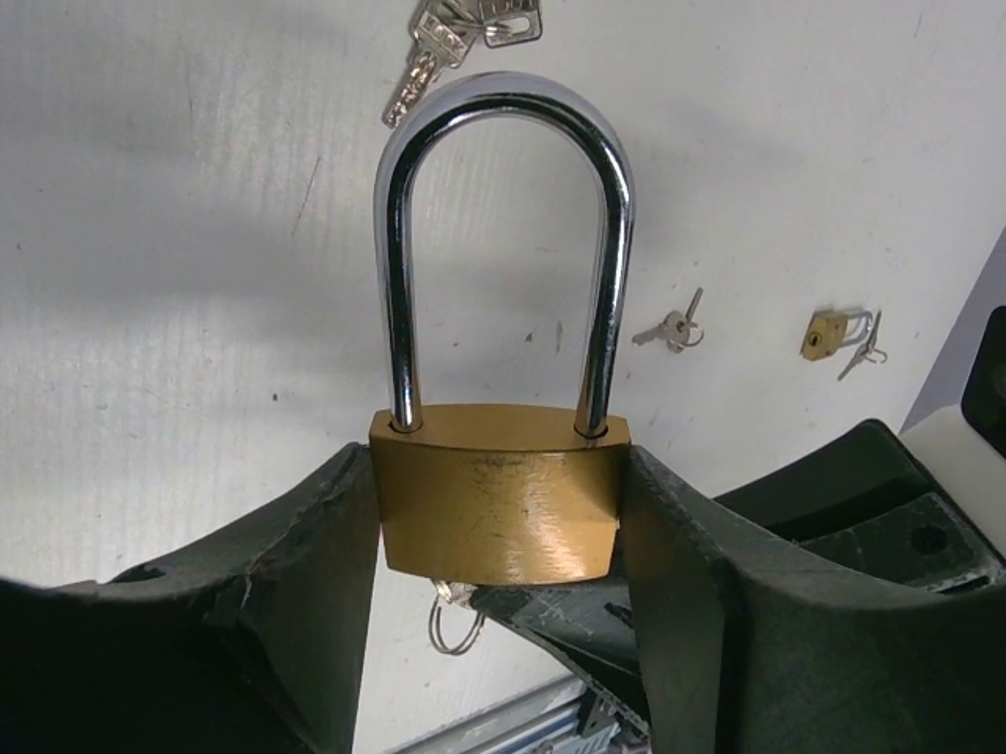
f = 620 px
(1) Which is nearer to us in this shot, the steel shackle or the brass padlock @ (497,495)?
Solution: the steel shackle
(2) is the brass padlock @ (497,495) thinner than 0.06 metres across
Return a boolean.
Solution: true
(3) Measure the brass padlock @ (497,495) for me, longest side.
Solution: 0.101 metres
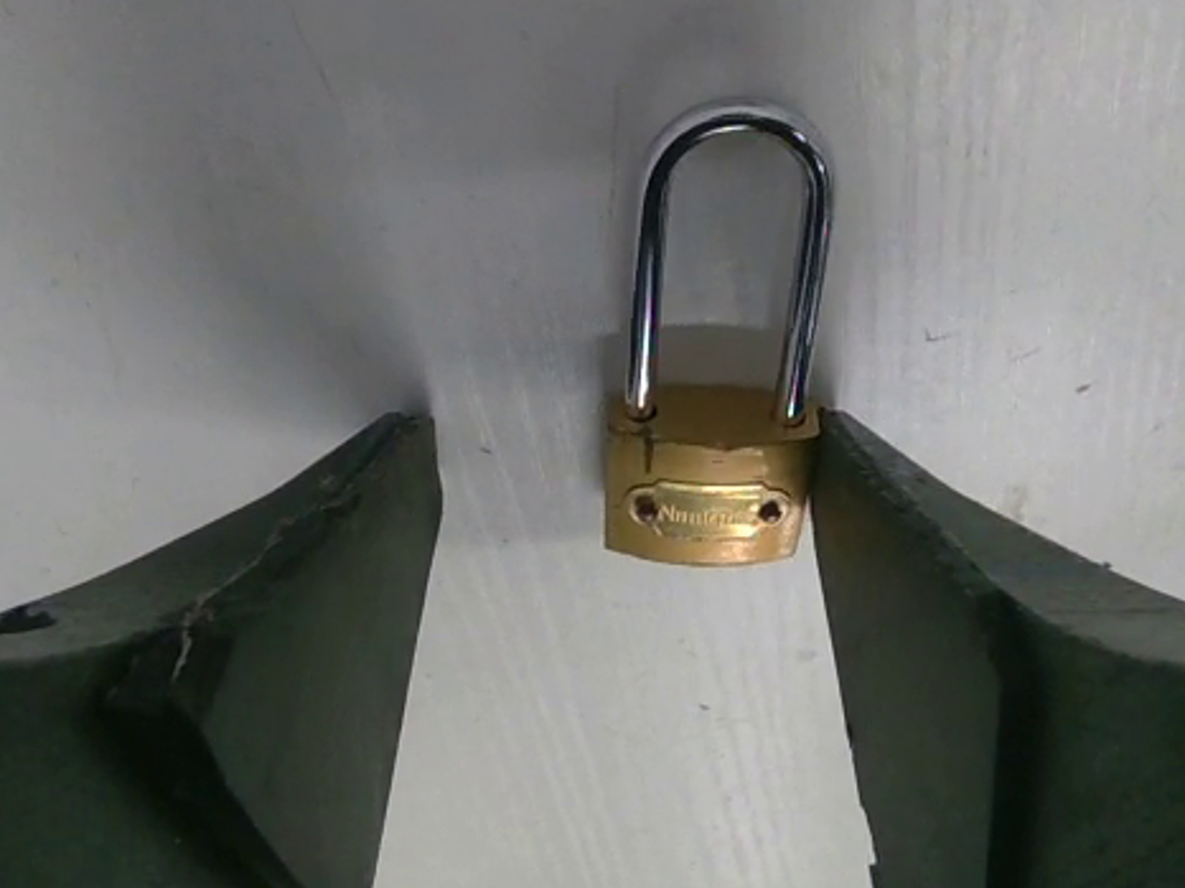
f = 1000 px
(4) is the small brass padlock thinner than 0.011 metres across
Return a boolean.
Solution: false
